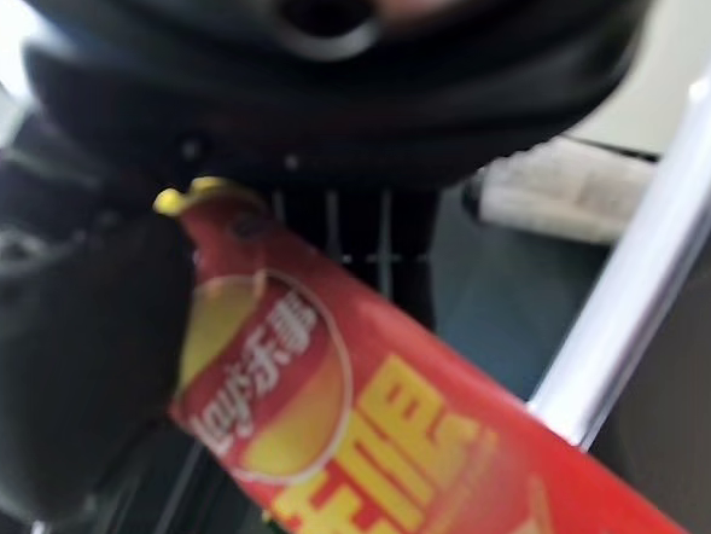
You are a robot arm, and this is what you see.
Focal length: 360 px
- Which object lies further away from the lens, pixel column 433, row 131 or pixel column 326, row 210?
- pixel column 326, row 210
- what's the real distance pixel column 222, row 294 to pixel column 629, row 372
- approximately 0.198 m
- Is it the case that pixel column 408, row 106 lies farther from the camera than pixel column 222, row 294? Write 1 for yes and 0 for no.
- 0
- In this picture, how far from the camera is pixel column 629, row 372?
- approximately 0.181 m
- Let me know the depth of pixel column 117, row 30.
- approximately 0.047 m
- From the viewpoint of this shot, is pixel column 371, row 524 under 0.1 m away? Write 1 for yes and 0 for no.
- 1
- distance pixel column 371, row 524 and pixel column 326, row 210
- approximately 0.076 m
